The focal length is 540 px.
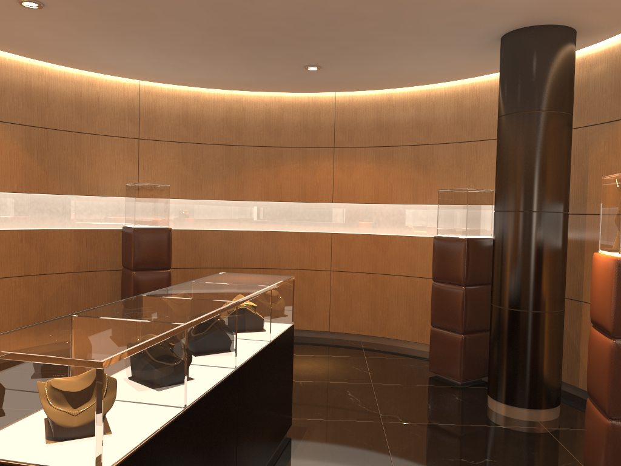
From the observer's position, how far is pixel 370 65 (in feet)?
18.9

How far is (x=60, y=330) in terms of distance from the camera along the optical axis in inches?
84.1

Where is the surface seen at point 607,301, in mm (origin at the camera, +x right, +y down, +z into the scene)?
(1794, 412, 3244)

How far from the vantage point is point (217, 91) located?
7.20m

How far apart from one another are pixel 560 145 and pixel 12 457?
171 inches

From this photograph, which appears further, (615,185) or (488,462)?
(488,462)

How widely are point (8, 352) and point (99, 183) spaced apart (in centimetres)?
512

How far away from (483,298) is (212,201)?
3.71 meters

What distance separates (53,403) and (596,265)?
3.22m

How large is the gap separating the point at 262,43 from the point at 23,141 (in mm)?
2918

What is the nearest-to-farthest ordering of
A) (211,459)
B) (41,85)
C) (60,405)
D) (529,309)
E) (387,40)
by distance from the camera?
1. (60,405)
2. (211,459)
3. (529,309)
4. (387,40)
5. (41,85)

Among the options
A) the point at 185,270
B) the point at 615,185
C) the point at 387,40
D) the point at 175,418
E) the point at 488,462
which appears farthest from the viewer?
the point at 185,270

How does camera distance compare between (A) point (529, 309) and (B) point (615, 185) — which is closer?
(B) point (615, 185)

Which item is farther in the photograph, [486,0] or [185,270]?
[185,270]

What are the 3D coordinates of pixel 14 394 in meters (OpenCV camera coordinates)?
(-0.99, 0.54, 1.80)

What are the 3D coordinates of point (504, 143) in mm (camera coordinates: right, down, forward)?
(1684, -775, 4661)

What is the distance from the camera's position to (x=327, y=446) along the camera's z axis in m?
3.96

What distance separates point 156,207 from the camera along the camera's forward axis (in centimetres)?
618

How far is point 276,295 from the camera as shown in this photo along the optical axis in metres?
3.68

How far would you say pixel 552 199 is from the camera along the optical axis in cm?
448

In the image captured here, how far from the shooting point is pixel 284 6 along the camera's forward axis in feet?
13.7

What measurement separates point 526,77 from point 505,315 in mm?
2015

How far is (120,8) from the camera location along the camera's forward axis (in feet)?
14.1
